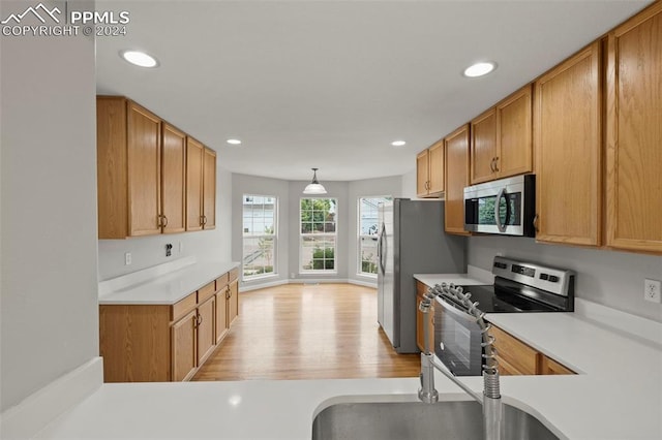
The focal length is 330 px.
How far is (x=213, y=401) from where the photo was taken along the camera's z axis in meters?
1.00

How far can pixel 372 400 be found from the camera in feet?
3.46

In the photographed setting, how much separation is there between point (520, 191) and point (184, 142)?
3.03 m

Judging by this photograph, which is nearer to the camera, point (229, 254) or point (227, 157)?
point (227, 157)

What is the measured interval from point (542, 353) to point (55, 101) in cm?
211

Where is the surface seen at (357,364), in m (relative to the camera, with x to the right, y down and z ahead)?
(0.26, 1.44, 3.33)

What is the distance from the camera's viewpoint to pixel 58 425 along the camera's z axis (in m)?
0.86

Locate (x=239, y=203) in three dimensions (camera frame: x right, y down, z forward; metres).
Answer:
(-1.74, -0.30, 6.33)

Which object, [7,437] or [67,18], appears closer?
[7,437]

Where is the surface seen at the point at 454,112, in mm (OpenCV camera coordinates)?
(983, -859, 2648)

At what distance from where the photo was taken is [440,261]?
3662 millimetres

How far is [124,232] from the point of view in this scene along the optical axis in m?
2.42

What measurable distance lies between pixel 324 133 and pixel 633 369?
9.06 ft

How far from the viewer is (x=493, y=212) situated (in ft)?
7.93

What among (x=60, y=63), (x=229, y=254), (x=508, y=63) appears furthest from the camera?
(x=229, y=254)

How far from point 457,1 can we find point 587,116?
0.92m

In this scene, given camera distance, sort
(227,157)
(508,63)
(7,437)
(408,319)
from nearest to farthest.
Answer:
1. (7,437)
2. (508,63)
3. (408,319)
4. (227,157)

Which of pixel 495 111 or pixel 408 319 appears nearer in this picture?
pixel 495 111

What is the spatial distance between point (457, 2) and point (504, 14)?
0.78ft

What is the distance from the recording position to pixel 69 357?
0.96 metres

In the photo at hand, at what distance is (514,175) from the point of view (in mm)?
2270

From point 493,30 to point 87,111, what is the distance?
1.65 m

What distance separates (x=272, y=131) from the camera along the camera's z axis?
127 inches
